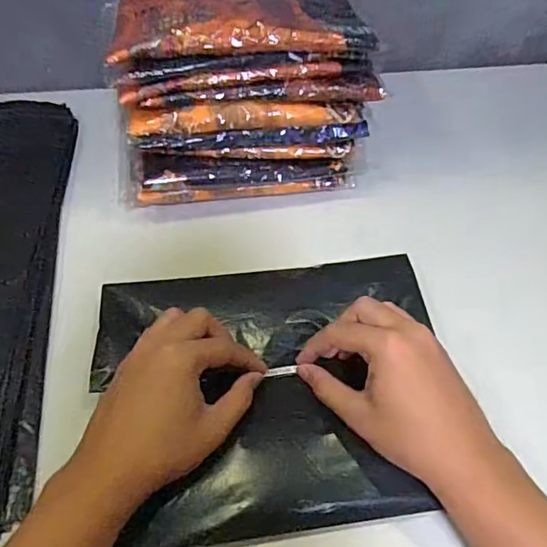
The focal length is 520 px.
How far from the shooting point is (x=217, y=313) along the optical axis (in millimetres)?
440

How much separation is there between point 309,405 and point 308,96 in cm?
28.2

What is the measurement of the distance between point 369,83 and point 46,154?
35.1cm

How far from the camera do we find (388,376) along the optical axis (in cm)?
34.0

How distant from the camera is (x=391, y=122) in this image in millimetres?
620

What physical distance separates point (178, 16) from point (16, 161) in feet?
0.762

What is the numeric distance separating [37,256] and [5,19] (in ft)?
0.874

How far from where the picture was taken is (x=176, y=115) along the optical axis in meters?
0.472

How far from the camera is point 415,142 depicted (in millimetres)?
608

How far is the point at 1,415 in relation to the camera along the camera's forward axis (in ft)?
1.295

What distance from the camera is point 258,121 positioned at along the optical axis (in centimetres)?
48.9

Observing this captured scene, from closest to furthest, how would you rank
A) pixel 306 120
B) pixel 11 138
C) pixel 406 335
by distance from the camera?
pixel 406 335 → pixel 306 120 → pixel 11 138

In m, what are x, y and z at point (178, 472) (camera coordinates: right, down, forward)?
(-0.061, 0.128, 0.338)

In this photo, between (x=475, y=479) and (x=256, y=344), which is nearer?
(x=475, y=479)

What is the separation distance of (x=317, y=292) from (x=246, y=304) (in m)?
0.063

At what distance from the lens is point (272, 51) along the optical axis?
0.454 m

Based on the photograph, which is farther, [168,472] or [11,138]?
[11,138]

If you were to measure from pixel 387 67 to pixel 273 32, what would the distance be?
0.945 feet

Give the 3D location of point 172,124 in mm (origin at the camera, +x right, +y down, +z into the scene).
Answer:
(-91, -135, 473)

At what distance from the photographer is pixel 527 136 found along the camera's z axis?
0.602 metres

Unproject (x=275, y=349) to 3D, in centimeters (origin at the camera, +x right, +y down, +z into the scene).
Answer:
(0.1, 6.1, 42.3)

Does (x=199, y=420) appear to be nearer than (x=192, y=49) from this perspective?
Yes

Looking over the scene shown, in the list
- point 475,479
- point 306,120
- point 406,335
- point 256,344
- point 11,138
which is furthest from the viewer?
point 11,138
